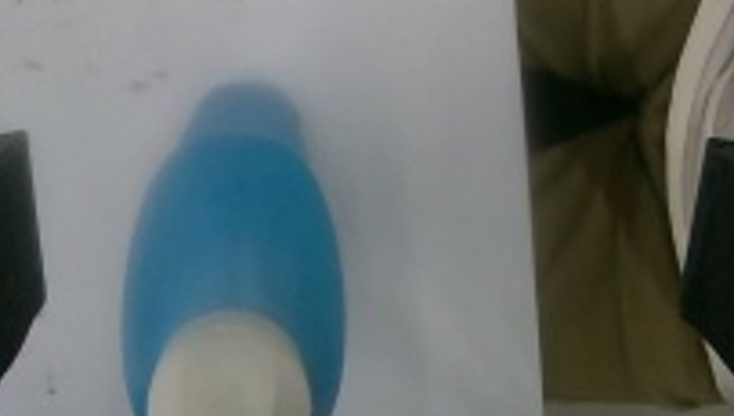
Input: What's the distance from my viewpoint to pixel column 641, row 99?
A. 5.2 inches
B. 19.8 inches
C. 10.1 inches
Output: B.
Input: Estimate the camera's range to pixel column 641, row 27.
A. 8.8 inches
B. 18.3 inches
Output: B.
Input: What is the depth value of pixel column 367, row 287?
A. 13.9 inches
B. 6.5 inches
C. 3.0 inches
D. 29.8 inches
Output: A.
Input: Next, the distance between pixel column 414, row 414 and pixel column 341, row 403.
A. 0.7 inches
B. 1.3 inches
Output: B.
